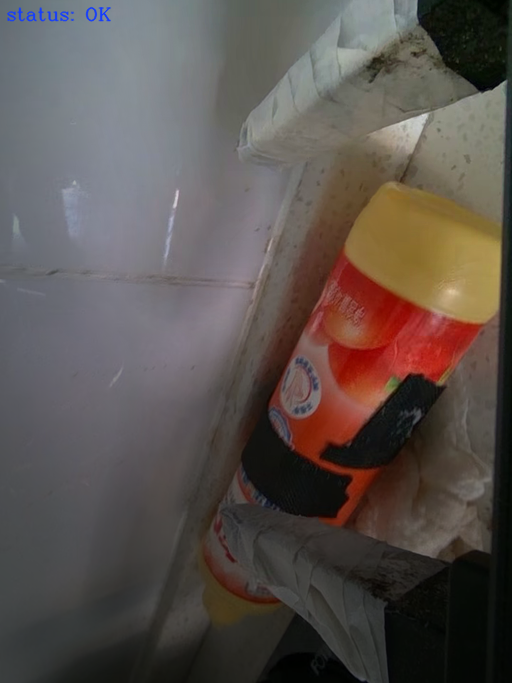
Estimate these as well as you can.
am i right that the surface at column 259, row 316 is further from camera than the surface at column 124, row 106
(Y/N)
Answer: Y.
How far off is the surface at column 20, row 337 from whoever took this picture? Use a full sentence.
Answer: The camera is separated from the surface at column 20, row 337 by 15.9 centimetres.
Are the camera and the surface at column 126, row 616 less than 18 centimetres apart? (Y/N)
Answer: N.
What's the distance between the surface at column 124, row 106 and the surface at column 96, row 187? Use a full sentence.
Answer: The distance from the surface at column 124, row 106 to the surface at column 96, row 187 is 2.5 centimetres.
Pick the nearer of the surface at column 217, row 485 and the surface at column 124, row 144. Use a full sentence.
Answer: Comparing the surface at column 217, row 485 with the surface at column 124, row 144, the nearer to the camera is the surface at column 124, row 144.
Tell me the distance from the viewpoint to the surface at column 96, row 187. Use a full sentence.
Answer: From where the picture was taken, the surface at column 96, row 187 is about 14.8 centimetres away.
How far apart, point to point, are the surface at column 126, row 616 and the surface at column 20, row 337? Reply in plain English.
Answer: Straight-line distance, the surface at column 126, row 616 to the surface at column 20, row 337: 21.4 centimetres.
